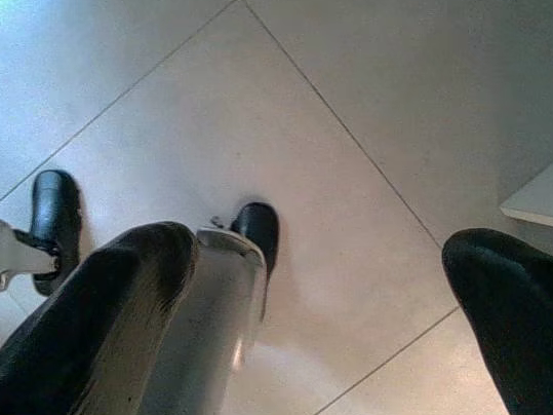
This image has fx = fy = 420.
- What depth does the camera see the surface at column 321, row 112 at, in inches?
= 24.3
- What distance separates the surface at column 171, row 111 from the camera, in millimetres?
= 624
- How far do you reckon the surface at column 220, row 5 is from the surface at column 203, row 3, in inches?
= 1.0
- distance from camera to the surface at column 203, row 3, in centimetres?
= 60.8
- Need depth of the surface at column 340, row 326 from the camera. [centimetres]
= 64.8
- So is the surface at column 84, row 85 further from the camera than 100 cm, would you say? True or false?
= false
